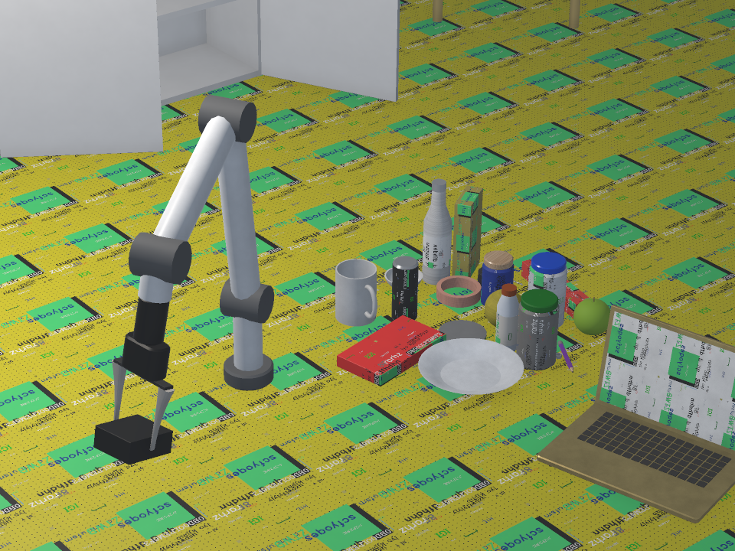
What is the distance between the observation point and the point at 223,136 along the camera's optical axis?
3403 mm

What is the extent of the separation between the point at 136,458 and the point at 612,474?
0.86 m

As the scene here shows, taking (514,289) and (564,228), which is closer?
(514,289)

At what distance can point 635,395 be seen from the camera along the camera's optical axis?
3664mm

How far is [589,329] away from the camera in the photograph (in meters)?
3.92

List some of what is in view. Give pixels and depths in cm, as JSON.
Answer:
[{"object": "box", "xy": [132, 439], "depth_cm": 330.5}]

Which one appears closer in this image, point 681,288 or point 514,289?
point 514,289

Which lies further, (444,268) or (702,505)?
(444,268)

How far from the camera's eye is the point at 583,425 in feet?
11.98

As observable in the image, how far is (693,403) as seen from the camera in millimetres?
3596

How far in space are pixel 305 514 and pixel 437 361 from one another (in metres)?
0.55

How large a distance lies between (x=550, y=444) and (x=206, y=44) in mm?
2025

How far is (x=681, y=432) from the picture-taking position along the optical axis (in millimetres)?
3626

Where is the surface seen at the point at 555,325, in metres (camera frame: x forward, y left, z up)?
(3.800, -0.369, -0.098)

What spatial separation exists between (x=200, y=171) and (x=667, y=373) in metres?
0.96

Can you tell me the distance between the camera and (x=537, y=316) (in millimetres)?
3772

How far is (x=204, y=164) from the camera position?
335.3 cm

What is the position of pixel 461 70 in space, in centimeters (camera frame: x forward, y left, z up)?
(512.4, -24.8, 54.4)
